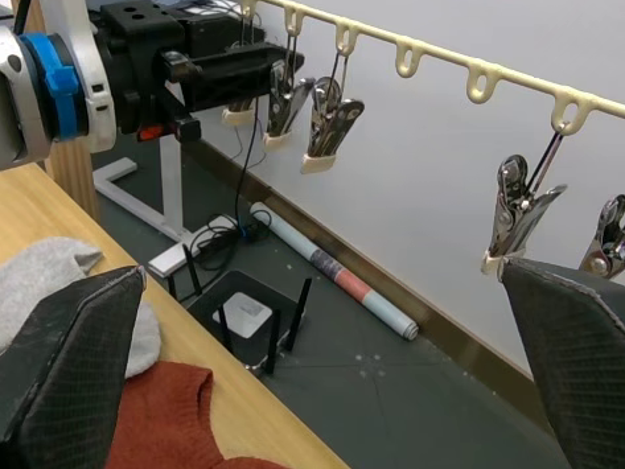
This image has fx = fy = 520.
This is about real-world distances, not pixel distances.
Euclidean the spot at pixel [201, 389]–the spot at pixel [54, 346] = 32.6 centimetres
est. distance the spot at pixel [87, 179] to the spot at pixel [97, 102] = 39.2 centimetres
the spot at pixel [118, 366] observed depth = 8.9 centimetres
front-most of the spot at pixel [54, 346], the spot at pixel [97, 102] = The spot at pixel [54, 346]
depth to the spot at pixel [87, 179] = 58.0 centimetres
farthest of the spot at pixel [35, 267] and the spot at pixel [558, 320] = The spot at pixel [35, 267]
